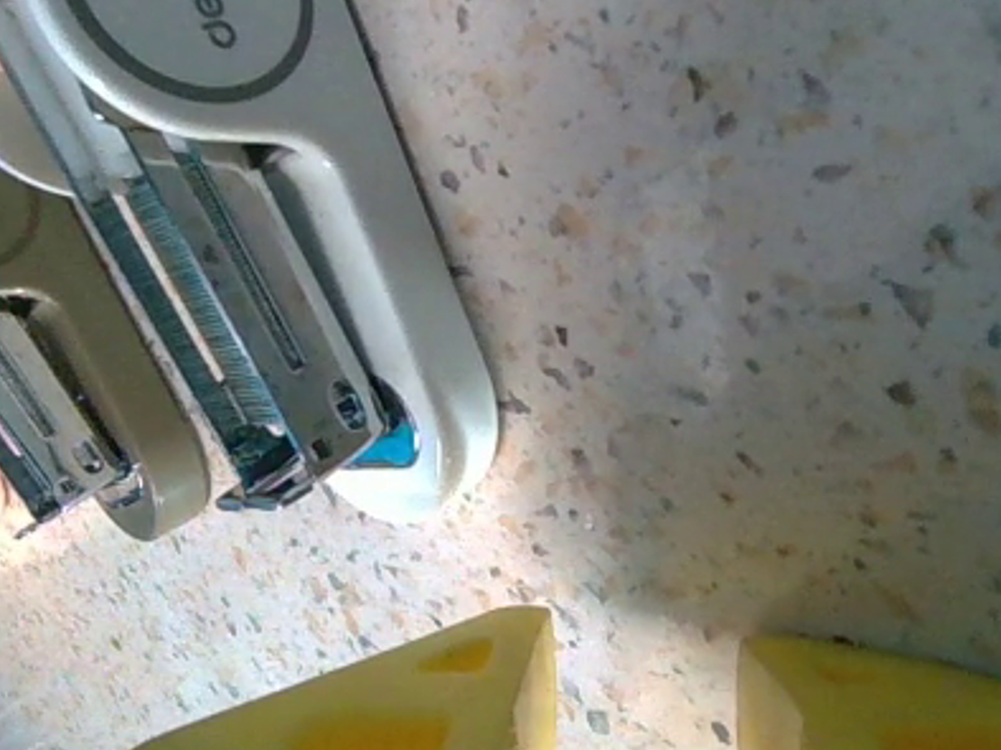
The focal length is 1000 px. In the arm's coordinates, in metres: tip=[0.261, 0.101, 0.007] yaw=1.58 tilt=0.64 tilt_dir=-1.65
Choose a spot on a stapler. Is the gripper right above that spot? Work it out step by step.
Stapler: pixel (189, 97)
Going straight down, the gripper lands at: (674, 636)
Gap right in the image ≈ -0.035 m
Gap up in the image ≈ 0.051 m
Image right, in the arm's axes = (cos(yaw), sin(yaw)) = (cos(1.58), sin(1.58)) = (-0.009, 1.000)
Image up, in the arm's axes = (-sin(yaw), cos(yaw)) = (-1.000, -0.009)
Move = gap right × image right + gap up × image up = -0.035 × (-0.009, 1.000) + 0.051 × (-1.000, -0.009) = (-0.051, -0.035) m
Target = tip + move = (0.261, 0.101) + (-0.051, -0.035) = (0.210, 0.066) m
Length of the move = √((-0.051)² + (-0.035)²) = 0.062 m
Lined up (within 0.02 m)? 0.062 ≥ 0.02, so no
